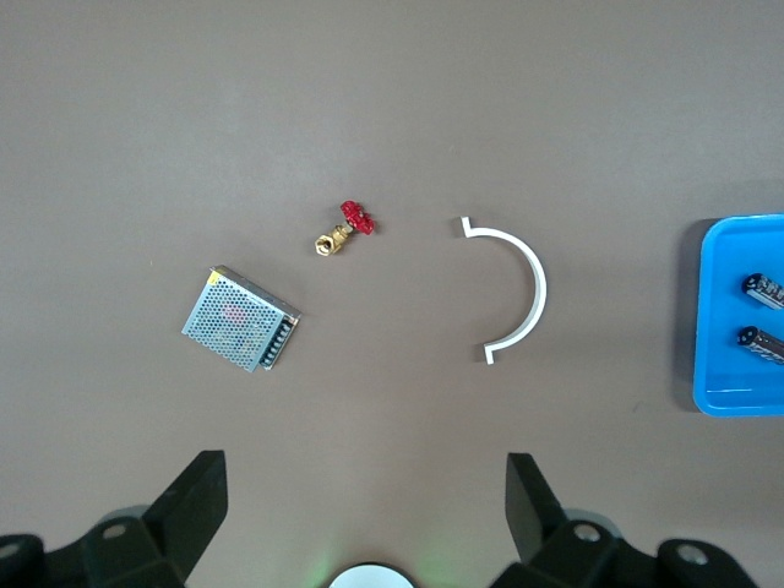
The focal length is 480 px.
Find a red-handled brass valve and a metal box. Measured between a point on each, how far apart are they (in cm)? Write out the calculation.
Red-handled brass valve: pixel (358, 219), depth ~ 58.7 cm
Metal box: pixel (238, 319), depth ~ 63.2 cm
Gap across the image ~ 20.6 cm
Depth gap = 63.2 - 58.7 = 4.5 cm
Distance = sqrt(gap across the image**2 + depth gap**2) = sqrt(20.6**2 + 4.5**2) = 21.1 cm
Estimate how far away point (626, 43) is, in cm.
57.4
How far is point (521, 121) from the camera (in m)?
0.597
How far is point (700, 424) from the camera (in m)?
0.662
